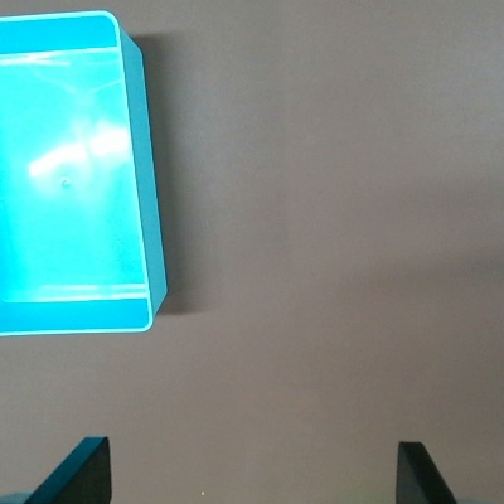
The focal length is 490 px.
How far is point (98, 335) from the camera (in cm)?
65.2
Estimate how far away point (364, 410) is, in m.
0.67
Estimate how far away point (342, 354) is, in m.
0.65
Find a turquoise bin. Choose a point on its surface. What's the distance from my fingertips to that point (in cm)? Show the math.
Where the fingertips would meet: pixel (254, 469), depth ≈ 16.4 cm
Turquoise bin: pixel (149, 166), depth ≈ 58.0 cm
Forward = object depth − fingertip depth = 58.0 − 16.4 = 41.6 cm
Right of the fingertips ≈ -15.1 cm
Down from the fingertips ≈ -20.3 cm
Straight-line distance = √(forward² + right² + down²) = √(41.6² + (-15.1)² + (-20.3)²) = 48.7 cm
